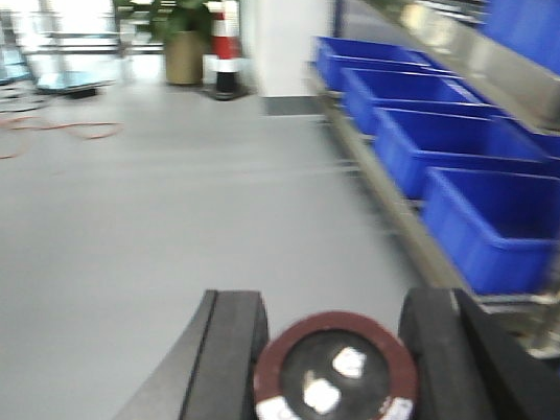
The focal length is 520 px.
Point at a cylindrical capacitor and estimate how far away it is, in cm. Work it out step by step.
Position in the image: (336, 386)
Edges: (253, 382), (417, 382)
Span in the image = 417 − 253 = 164 px
True span ≈ 3.1 cm
Depth = focal length × true span ÷ span in the image = 520 × 3.1 ÷ 164 = 9.8 cm
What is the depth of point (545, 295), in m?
1.165
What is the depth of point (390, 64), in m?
2.392
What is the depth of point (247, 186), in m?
2.222
